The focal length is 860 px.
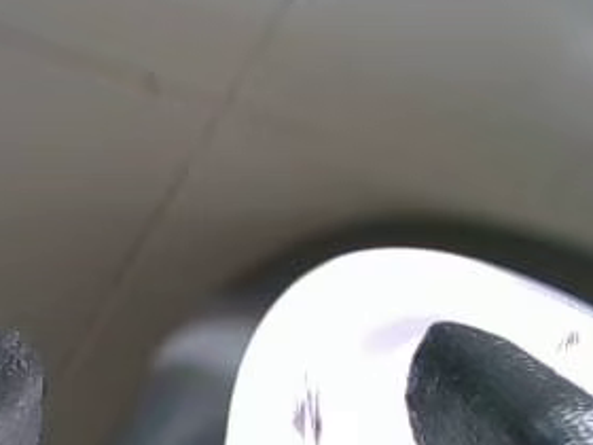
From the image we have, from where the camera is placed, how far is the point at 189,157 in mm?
325

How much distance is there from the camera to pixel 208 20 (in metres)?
0.291

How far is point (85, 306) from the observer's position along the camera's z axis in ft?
1.156

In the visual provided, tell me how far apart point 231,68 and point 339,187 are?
0.082m

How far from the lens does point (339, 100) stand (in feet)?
1.103

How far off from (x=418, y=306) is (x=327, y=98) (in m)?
0.127

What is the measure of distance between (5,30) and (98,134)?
5.2cm

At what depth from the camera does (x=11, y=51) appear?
0.882 ft

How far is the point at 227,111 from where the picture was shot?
0.318 meters

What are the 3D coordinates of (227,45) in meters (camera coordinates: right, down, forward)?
(-0.024, -0.060, 0.300)

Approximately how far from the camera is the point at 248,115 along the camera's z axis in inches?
12.71

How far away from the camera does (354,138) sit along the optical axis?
0.352 metres

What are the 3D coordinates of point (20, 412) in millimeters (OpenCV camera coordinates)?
(-28, 19, 83)

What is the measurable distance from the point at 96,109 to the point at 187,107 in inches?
1.32

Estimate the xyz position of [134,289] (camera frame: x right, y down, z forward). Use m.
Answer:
(-0.068, 0.028, 0.357)

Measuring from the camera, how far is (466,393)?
93 mm
